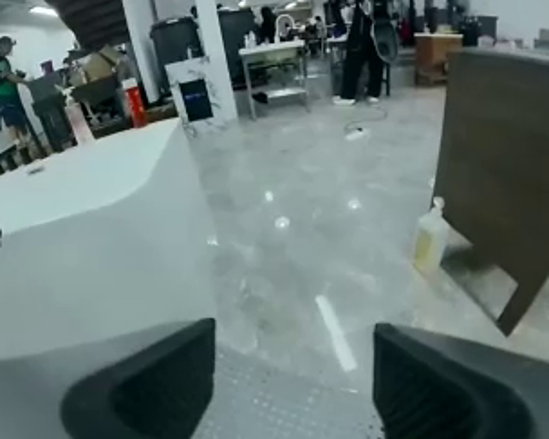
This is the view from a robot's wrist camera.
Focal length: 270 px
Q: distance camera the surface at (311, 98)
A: 339.9 cm
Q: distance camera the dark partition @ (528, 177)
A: 47.1 cm
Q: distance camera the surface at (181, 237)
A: 76.8 cm
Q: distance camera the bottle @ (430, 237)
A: 82.0 cm
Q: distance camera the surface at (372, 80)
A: 275.4 cm
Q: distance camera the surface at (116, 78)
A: 245.7 cm
